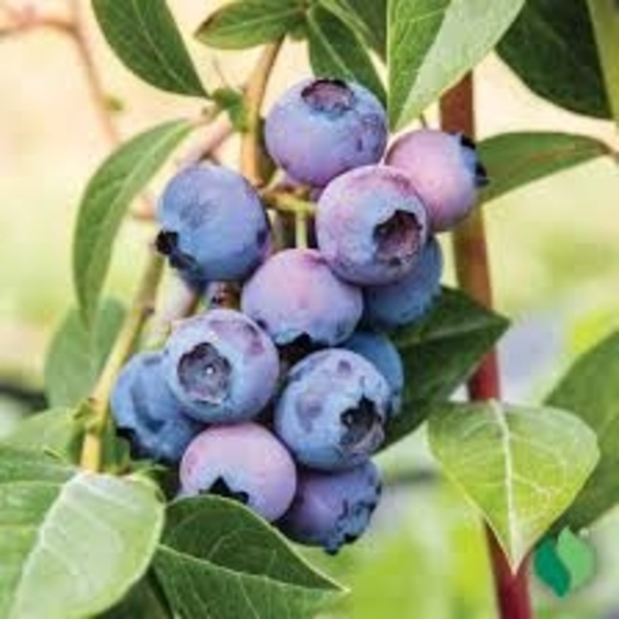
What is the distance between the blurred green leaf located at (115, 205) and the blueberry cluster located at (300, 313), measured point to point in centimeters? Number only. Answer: 6.0
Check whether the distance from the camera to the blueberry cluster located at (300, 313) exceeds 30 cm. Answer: Yes
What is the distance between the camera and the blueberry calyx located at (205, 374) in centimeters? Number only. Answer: 40.4
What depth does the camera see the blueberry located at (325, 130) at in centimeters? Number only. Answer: 41.0
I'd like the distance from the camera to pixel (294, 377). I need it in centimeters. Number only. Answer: 41.0
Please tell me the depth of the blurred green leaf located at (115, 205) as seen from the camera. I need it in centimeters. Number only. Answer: 45.8
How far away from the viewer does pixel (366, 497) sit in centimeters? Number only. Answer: 41.9
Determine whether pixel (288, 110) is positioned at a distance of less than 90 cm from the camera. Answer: Yes
